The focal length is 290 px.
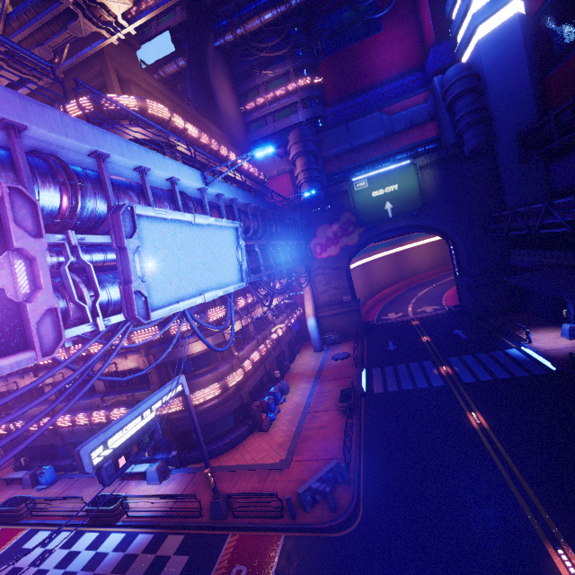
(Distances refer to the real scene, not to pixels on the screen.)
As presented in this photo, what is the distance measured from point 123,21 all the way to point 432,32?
38.2 m

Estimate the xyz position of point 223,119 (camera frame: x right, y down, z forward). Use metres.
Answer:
(-8.00, -20.98, 35.81)

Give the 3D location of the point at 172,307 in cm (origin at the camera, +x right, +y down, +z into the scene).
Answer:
(-346, 61, 861)

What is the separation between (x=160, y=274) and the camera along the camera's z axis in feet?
27.6

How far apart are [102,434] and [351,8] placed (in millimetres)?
56336

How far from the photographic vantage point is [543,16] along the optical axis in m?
24.2

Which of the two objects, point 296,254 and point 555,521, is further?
point 296,254

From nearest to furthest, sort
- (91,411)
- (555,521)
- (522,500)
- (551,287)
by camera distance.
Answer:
(555,521) < (522,500) < (551,287) < (91,411)

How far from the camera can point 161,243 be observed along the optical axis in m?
8.51

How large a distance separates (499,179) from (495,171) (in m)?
0.97

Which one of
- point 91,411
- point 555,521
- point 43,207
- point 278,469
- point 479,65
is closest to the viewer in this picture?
point 43,207

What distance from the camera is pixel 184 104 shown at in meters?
26.5

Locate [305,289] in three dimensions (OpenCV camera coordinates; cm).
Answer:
(217, 28, 3566)

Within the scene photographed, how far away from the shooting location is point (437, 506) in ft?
39.2

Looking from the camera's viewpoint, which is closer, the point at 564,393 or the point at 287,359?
the point at 564,393

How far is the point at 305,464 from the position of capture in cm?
1612

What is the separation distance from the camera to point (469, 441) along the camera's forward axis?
14922 mm

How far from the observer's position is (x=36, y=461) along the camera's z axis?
23359 mm

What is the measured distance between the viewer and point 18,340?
493cm

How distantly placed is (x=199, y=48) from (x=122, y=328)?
41984 millimetres

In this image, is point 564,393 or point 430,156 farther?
point 430,156

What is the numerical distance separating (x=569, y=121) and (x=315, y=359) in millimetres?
29061

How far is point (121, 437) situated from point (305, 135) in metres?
32.6
